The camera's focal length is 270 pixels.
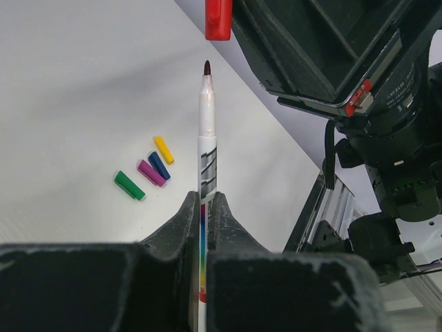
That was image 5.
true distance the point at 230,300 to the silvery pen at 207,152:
10.8 cm
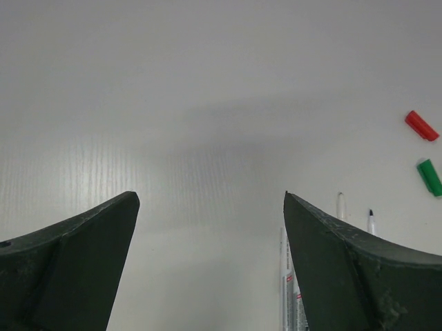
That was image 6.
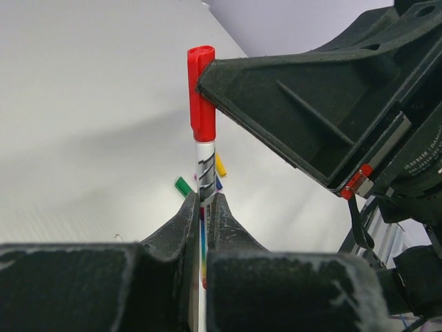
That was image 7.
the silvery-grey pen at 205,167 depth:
13.1 cm
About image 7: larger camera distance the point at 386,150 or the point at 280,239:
the point at 280,239
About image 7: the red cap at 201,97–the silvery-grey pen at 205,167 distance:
3.3 cm
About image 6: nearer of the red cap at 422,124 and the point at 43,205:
the point at 43,205
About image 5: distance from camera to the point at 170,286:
5.0 cm
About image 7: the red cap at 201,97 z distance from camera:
11.7 cm
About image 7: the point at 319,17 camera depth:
61.7 cm
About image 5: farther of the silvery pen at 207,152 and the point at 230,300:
the silvery pen at 207,152
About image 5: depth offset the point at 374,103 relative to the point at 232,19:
2.3 cm
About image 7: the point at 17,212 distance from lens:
24.8 cm
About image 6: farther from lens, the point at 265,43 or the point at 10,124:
the point at 265,43
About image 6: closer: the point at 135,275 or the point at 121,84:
the point at 135,275
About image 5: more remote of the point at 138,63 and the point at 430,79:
the point at 138,63
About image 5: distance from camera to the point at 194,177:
39.8 cm
